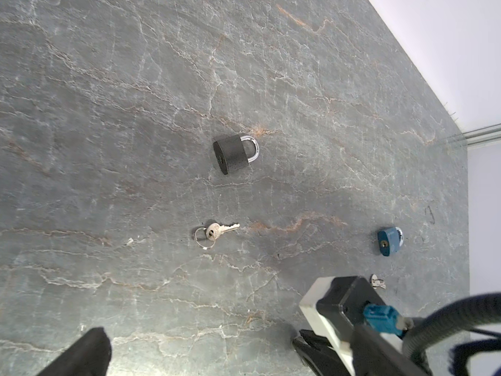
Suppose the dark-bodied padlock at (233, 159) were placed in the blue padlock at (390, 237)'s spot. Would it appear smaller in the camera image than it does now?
yes

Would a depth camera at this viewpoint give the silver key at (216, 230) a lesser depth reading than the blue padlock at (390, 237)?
yes

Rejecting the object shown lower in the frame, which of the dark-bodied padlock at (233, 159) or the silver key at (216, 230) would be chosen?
the dark-bodied padlock

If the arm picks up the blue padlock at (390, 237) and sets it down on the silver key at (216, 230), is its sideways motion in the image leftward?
yes

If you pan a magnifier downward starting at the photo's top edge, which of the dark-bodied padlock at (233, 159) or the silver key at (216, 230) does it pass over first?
the dark-bodied padlock

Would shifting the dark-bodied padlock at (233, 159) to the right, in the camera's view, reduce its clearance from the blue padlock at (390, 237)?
yes

